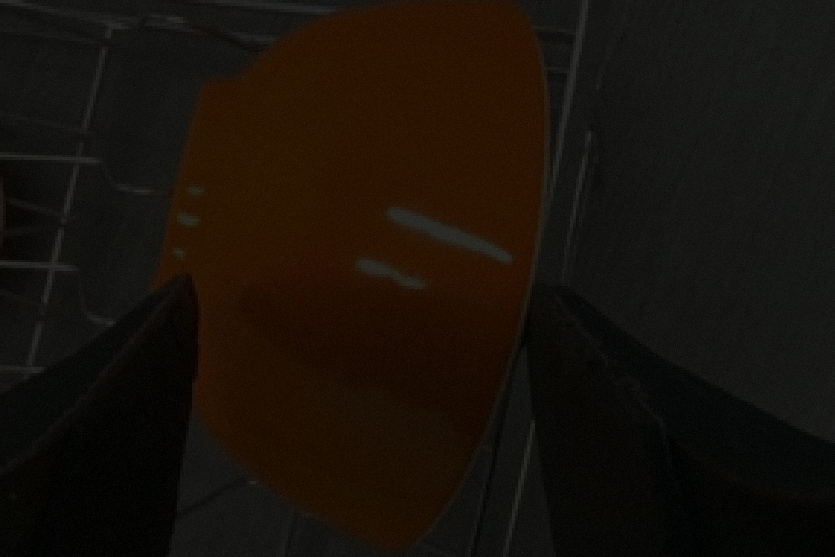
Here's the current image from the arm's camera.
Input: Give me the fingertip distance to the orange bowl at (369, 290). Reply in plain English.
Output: My estimate: 0.5 cm.
